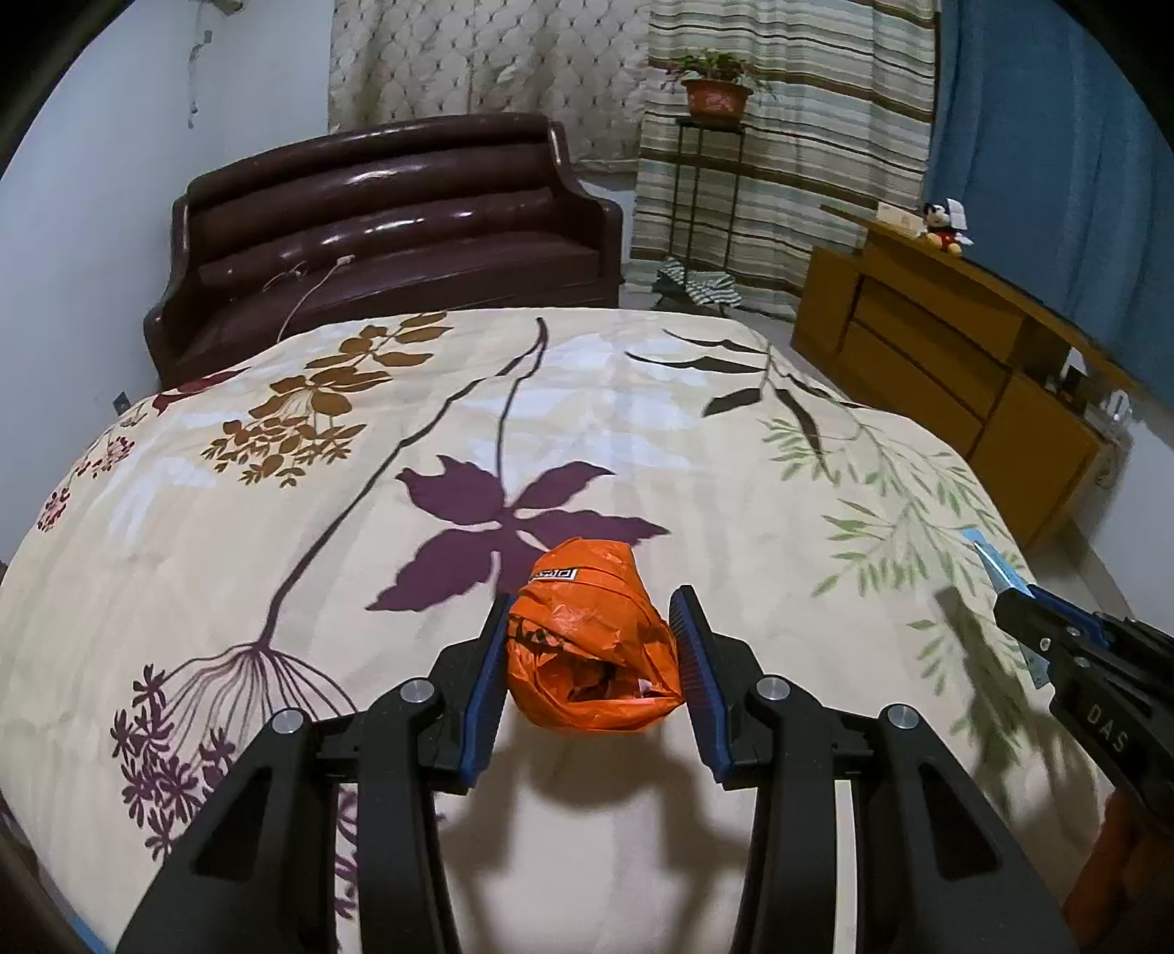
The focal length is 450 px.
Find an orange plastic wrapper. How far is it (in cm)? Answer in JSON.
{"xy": [593, 650], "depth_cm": 9.4}
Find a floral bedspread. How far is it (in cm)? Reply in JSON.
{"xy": [287, 528], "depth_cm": 18.9}
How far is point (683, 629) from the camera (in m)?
0.104
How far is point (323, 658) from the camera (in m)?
0.142
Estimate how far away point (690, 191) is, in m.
1.691
